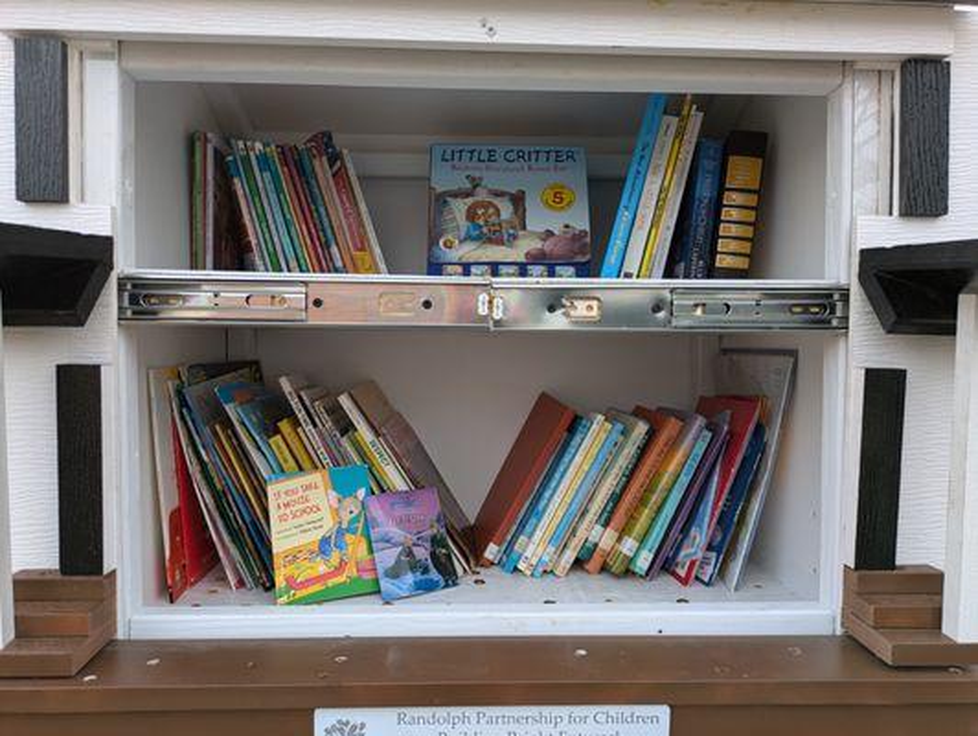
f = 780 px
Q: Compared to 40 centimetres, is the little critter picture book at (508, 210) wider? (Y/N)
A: N
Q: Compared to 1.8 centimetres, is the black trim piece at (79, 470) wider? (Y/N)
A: Y
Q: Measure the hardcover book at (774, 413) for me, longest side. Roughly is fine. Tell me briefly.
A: Best guess, 30 centimetres.
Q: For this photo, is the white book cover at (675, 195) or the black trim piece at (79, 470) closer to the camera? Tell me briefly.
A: Closer: the black trim piece
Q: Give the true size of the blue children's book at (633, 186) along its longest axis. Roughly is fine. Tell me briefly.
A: 23 centimetres.
